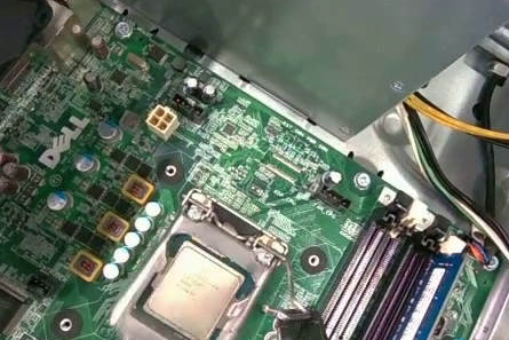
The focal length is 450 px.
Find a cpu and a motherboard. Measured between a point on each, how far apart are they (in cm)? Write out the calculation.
Cpu: pixel (195, 286), depth ≈ 18.8 cm
Motherboard: pixel (45, 246), depth ≈ 18.9 cm
Difference in the image plane ≈ 6.5 cm
Depth difference = 18.9 - 18.8 = 0.1 cm
Straight-line distance = √(difference in the image plane² + depth difference²) = √(6.5² + 0.1²) = 6.5 cm
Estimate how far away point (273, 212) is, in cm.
20.6
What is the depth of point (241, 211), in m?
0.204
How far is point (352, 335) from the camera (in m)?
0.196
